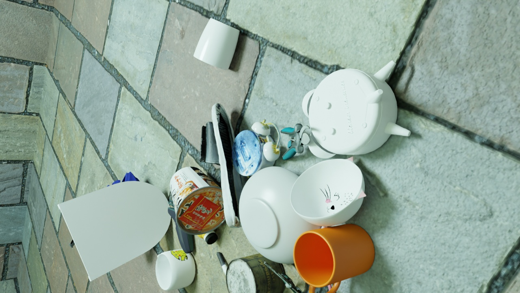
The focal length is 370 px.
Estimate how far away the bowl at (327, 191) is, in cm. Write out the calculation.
Endpoints: (290, 194), (365, 194)
Real span ≈ 11.4 cm
Span in the image = 365 − 290 = 75 px
Distance from the camera = focal length × real span / span in the image = 370 × 11.4 / 75 = 56.2 cm
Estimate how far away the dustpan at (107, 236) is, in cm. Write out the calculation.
Endpoints: (73, 242), (167, 202)
Real span ≈ 26.4 cm
Span in the image = √((167 − 73)² + (242 − 202)²) = 102 px
Distance from the camera = focal length × real span / span in the image = 370 × 26.4 / 102 = 95.8 cm
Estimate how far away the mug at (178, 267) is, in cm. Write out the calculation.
Endpoints: (174, 249), (174, 289)
Real span ≈ 10.1 cm
Span in the image = 289 − 249 = 40 px
Distance from the camera = focal length × real span / span in the image = 370 × 10.1 / 40 = 93.4 cm
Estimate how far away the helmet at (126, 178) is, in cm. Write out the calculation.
Endpoints: (70, 243), (136, 177)
Real span ≈ 26.8 cm
Span in the image = √((136 − 70)² + (243 − 177)²) = 93 px
Distance from the camera = focal length × real span / span in the image = 370 × 26.8 / 93 = 106.6 cm
